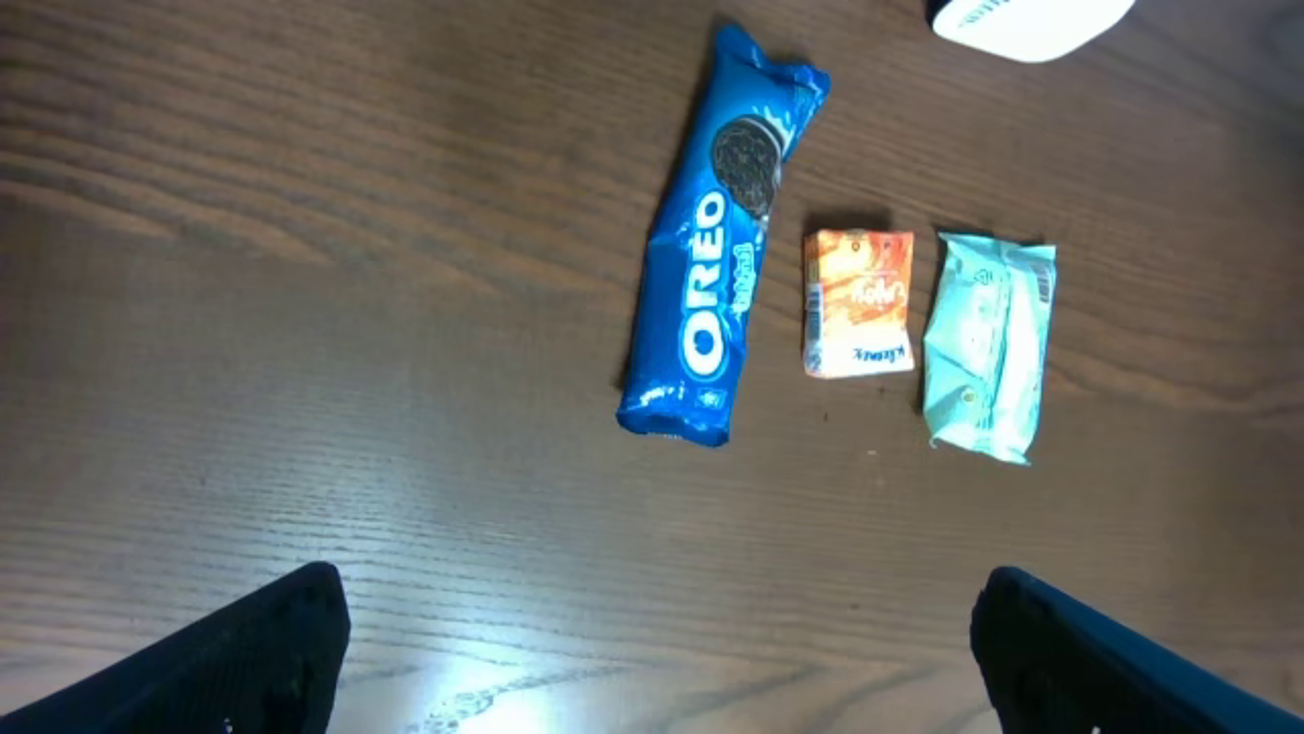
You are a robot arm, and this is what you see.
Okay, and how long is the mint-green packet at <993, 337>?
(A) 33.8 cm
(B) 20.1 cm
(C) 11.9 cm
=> C
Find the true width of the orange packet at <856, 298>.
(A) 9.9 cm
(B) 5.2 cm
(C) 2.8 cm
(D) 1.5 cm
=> B
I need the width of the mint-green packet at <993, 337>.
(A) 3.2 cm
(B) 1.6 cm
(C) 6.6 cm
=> C
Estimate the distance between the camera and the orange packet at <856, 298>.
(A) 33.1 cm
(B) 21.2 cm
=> A
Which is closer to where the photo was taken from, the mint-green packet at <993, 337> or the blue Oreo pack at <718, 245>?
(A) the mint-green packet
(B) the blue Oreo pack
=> B
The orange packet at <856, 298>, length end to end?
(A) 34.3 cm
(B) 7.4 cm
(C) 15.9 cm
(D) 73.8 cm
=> B
